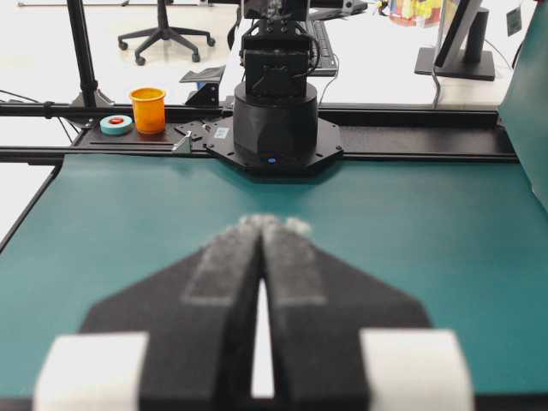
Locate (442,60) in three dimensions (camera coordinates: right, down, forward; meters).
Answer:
(0.390, -0.348, 1.263)

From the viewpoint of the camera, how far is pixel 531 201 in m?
0.760

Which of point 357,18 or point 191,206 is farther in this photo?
point 357,18

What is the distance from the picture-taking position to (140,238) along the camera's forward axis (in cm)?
65.2

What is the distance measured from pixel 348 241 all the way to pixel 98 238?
0.292 meters

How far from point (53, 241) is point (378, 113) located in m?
0.603

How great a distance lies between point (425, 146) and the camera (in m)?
0.910

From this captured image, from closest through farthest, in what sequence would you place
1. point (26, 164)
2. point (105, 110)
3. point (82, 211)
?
1. point (82, 211)
2. point (26, 164)
3. point (105, 110)

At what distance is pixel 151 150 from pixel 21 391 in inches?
18.79

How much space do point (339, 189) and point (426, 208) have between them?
12.0 centimetres

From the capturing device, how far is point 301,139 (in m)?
0.805

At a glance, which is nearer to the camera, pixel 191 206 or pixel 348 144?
pixel 191 206

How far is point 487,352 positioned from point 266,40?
472mm

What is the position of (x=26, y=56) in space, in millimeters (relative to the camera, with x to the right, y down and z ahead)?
(-1567, -1014, 3577)

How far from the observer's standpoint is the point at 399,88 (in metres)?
1.199

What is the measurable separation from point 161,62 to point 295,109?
336.9 centimetres

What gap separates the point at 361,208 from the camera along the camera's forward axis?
73.0 centimetres

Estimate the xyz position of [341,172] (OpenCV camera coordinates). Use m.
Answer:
(0.104, -0.060, 0.816)

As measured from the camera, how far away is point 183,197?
2.427 feet

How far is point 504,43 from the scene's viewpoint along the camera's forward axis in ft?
5.110

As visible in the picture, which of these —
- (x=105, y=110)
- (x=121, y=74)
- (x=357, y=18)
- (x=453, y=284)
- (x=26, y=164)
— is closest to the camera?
(x=453, y=284)

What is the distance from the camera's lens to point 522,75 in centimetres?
88.8

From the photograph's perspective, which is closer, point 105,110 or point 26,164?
point 26,164
